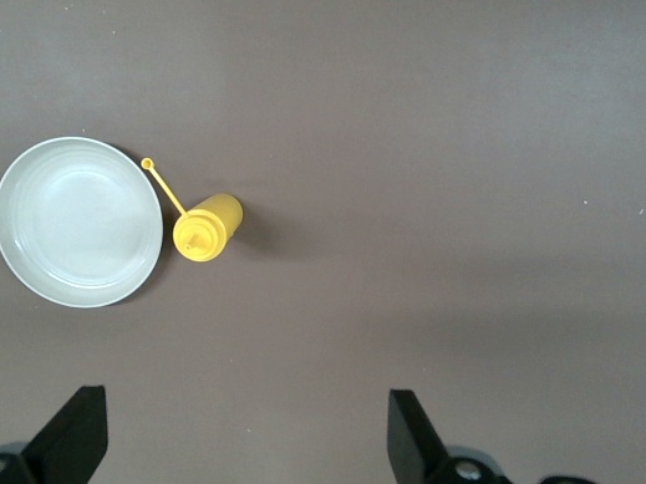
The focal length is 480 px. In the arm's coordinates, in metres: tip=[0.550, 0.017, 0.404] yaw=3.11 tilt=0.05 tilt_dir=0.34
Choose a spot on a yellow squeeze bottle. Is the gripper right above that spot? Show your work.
Yellow squeeze bottle: at (203, 229)
Where the gripper would land: (286, 230)
Offset right in the picture ≈ -0.068 m
Offset up in the picture ≈ 0.022 m
Picture right, in the arm's axes = (cos(yaw), sin(yaw)) = (cos(3.11), sin(3.11)) = (-1.000, 0.032)
Picture up, in the arm's axes = (-sin(yaw), cos(yaw)) = (-0.032, -1.000)
Move = offset right × picture right + offset up × picture up = -0.068 × (-1.000, 0.032) + 0.022 × (-0.032, -1.000) = (0.067, -0.024) m
Target = tip + move = (0.550, 0.017) + (0.067, -0.024) = (0.617, -0.007) m
Length of the move = √(0.067² + (-0.024)²) = 0.071 m
Lined up (within 0.02 m)? 0.071 ≥ 0.02, so no
